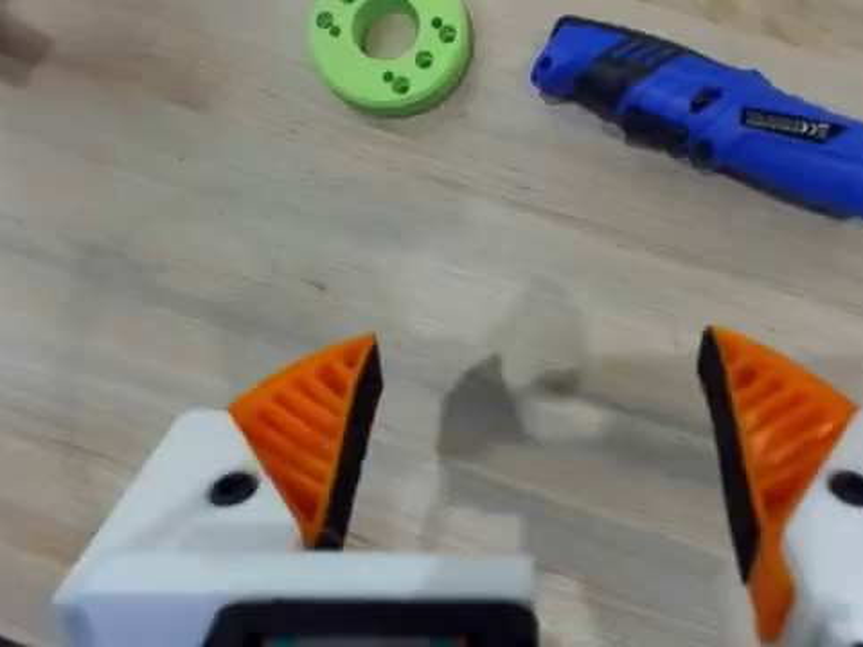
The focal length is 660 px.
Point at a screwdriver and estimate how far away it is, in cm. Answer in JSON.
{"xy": [721, 117], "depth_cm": 32.8}
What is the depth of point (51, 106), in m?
0.388
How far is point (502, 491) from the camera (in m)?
0.361
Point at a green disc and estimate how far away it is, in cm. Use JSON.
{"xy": [391, 44], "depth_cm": 38.1}
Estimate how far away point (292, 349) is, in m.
0.371
